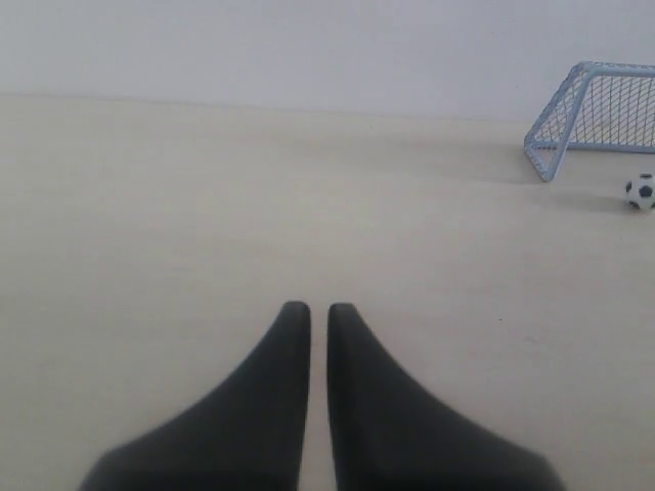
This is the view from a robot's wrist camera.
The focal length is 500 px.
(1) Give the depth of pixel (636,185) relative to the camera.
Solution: 478 millimeters
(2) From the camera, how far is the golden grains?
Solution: not found
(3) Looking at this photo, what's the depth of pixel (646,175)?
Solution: 529 millimeters
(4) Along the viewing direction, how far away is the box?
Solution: no box in this image
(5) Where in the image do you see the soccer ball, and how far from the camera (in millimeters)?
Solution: (642,190), 473 millimeters
